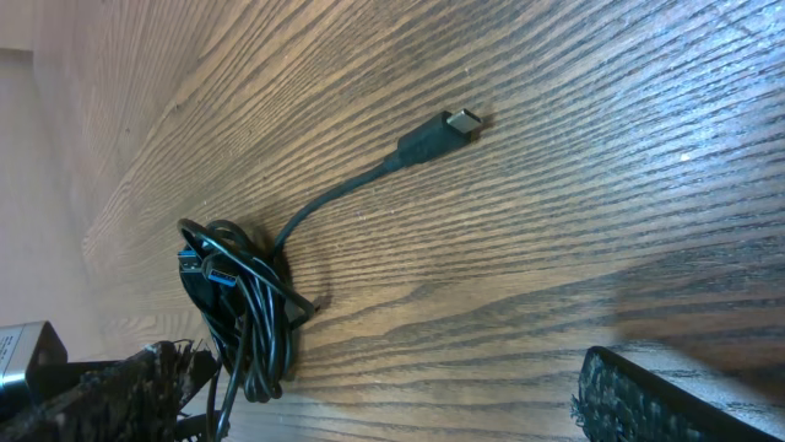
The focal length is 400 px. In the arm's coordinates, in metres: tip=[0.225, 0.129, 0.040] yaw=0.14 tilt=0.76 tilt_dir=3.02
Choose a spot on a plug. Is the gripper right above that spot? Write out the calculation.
Plug: at (443, 134)
Where the gripper would land: (494, 296)
Gap right in the image ≈ -0.014 m
Gap up in the image ≈ 0.052 m
Image right, in the arm's axes = (cos(yaw), sin(yaw)) = (cos(0.14), sin(0.14)) = (0.990, 0.140)
Image up, in the arm's axes = (-sin(yaw), cos(yaw)) = (-0.140, 0.990)
Move = gap right × image right + gap up × image up = -0.014 × (0.990, 0.140) + 0.052 × (-0.140, 0.990) = (-0.021, 0.050) m
Goal = tip + move = (0.225, 0.129) + (-0.021, 0.050) = (0.204, 0.179) m
Length of the move = √((-0.021)² + 0.050²) = 0.054 m
Lined up (within 0.02 m)? 0.054 ≥ 0.02, so no
